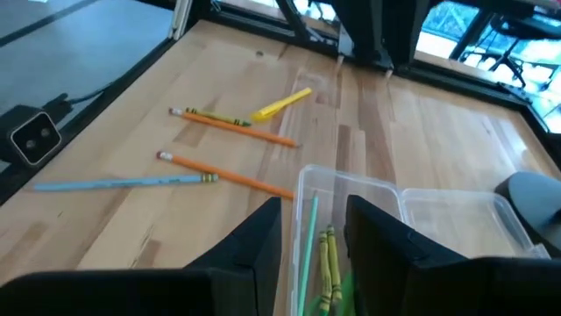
- finger-to-orange pencil at pixel (x=162, y=154) gap: 275 mm.
- finger-to-yellow marker at pixel (x=264, y=114) gap: 325 mm.
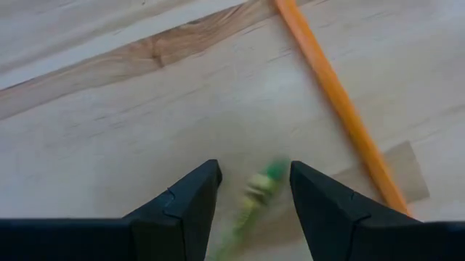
- finger-to-orange pencil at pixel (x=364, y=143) gap: 48 mm.
